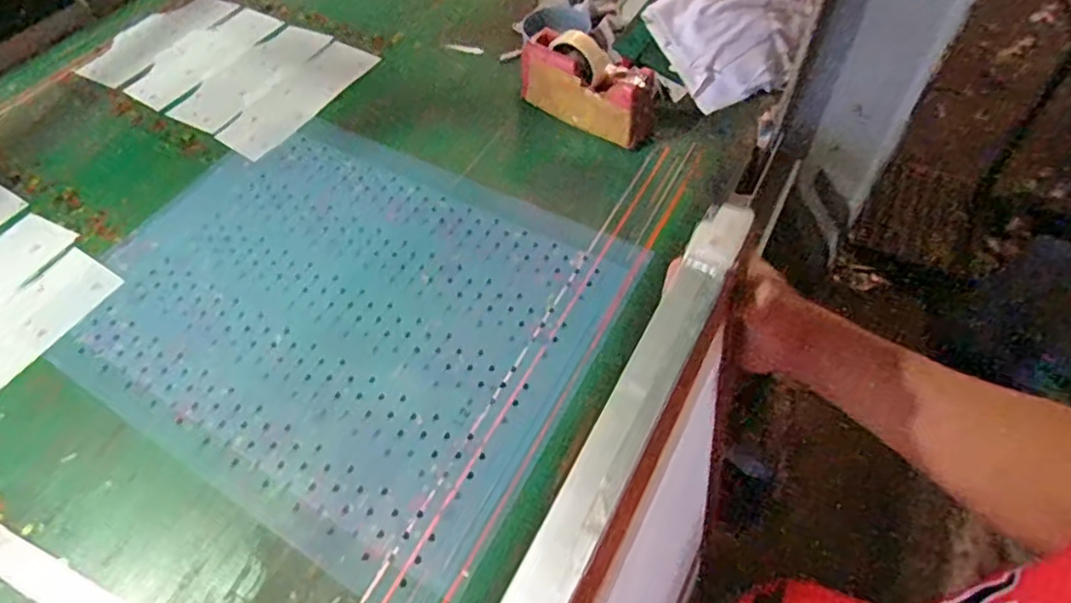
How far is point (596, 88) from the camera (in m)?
0.897
